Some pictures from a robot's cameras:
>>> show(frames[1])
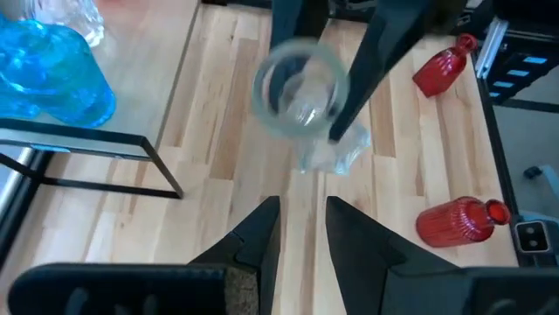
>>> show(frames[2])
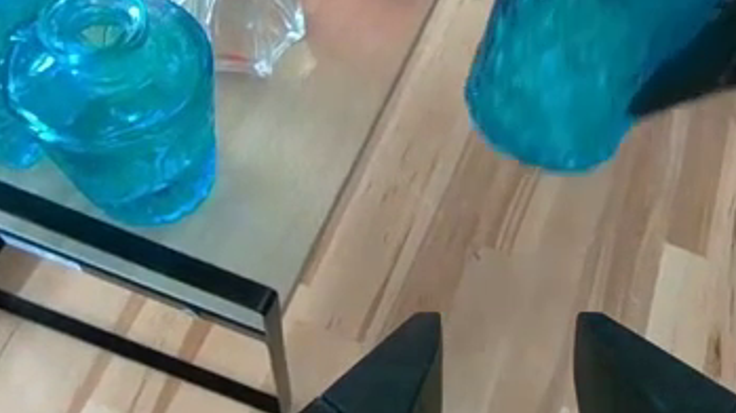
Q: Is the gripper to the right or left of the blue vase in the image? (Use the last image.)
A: right
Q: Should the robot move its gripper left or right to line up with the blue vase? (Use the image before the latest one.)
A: left
